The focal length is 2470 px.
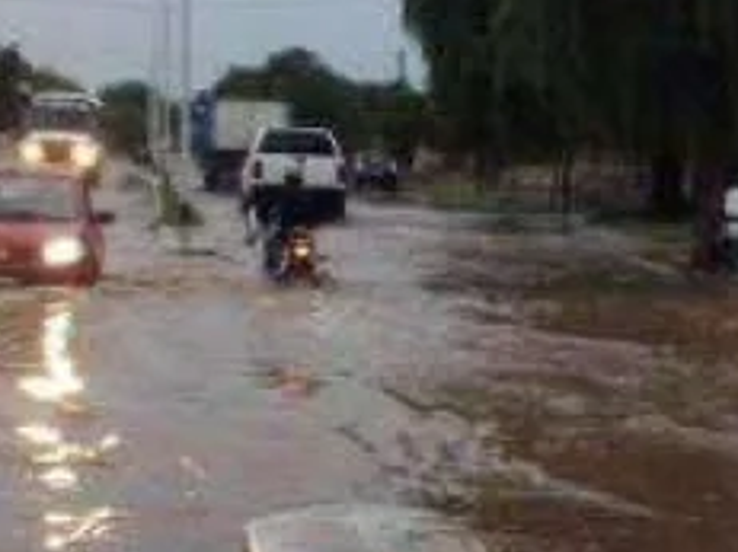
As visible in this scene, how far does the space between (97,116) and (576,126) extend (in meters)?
34.4

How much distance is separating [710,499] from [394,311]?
42.0 feet

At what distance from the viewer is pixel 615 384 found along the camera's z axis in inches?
723

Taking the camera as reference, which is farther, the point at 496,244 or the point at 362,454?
the point at 496,244

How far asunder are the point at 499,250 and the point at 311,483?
26788mm

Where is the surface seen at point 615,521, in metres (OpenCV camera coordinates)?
(1.18, 1.18, 11.85)

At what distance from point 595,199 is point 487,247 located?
32.2 meters

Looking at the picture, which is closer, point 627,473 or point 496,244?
point 627,473

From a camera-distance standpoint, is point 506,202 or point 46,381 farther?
point 506,202

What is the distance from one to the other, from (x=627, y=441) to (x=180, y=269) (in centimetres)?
1666

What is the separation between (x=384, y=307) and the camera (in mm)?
25710

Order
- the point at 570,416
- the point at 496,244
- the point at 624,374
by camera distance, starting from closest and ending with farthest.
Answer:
1. the point at 570,416
2. the point at 624,374
3. the point at 496,244

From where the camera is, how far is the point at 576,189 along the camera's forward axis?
77.6 meters

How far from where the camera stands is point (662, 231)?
5015 cm

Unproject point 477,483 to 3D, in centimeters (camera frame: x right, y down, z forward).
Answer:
(58, 110, 1308)

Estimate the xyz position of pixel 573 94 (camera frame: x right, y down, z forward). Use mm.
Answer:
(2756, -2455, 33222)

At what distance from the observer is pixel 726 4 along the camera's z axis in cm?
3198

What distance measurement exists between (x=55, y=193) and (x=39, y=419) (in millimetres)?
12501

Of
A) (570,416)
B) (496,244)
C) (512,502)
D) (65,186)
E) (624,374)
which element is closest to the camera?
(512,502)

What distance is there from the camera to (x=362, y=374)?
18.5 m

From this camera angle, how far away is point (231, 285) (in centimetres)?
2822

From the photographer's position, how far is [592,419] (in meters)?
16.1

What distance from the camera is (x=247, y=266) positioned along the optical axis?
32.4 m
